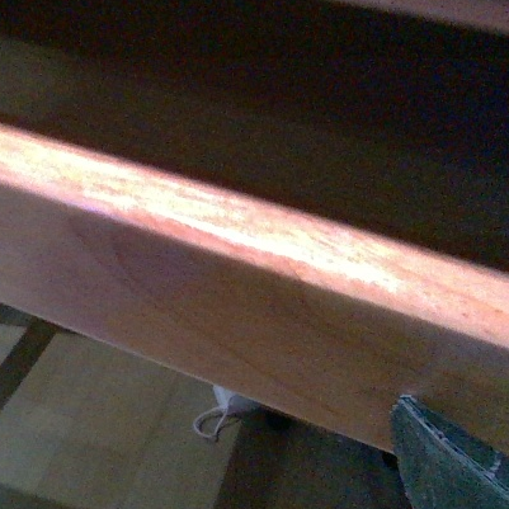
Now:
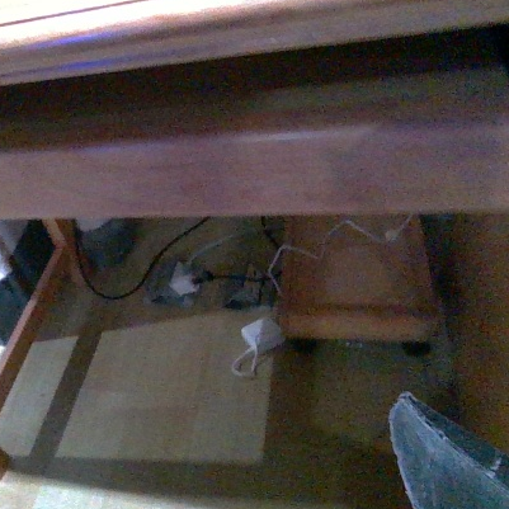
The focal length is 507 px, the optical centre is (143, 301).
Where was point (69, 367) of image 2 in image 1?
[5, 363]
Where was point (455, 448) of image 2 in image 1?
on the gripper
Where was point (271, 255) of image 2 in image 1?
hidden
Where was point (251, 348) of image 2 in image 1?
[221, 406]
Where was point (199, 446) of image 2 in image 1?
[135, 507]
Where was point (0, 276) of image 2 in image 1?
out of view
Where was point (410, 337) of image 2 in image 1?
hidden
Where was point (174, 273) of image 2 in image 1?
hidden
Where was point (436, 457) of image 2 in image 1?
on the gripper
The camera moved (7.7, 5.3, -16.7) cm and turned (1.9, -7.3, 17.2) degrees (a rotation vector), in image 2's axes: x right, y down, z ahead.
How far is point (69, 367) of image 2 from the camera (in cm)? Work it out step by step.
Same point in image 1: (5, 363)
Lens distortion: small
Without the rotation = (5, 363) rotated by (-1.9, 7.3, -17.2) degrees = (97, 406)
Shift in y = 406 − 367 = 39 px
Pixels from centre = 406 − 301 = 105 px
Depth = (focal length × move down − pixels from centre × move ahead) ÷ shift = (507 × 5.3 − 105 × (-16.7)) ÷ 39 = (2687.1 − (-1753.5)) ÷ 39 = 4440.6 ÷ 39 = 113.9 cm
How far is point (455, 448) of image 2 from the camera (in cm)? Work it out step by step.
Same point in image 1: it moves with the camera, so can't triangulate
Depth ≈ 8.2 cm
